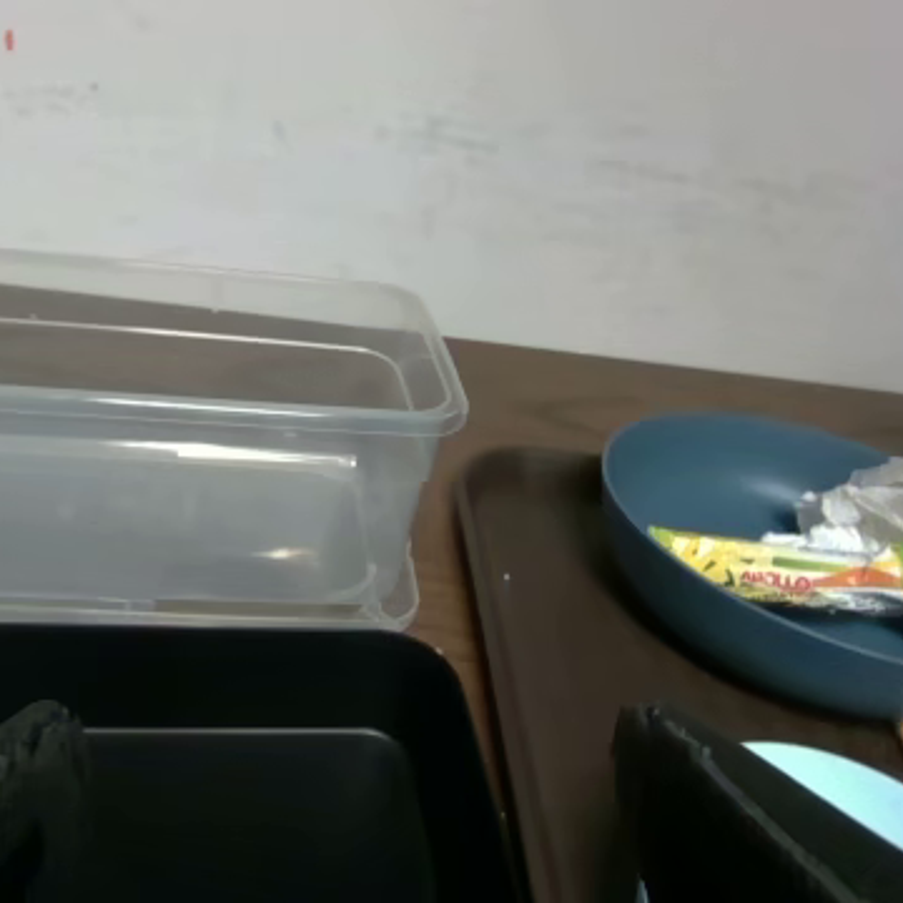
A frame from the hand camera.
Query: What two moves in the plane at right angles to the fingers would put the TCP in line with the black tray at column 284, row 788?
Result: left by 2.0 centimeters, down by 14.7 centimeters
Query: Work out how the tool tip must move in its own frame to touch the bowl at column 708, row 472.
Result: right by 20.2 centimeters, down by 13.6 centimeters, forward by 33.0 centimeters
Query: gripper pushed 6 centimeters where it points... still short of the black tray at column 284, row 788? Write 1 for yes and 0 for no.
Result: 1
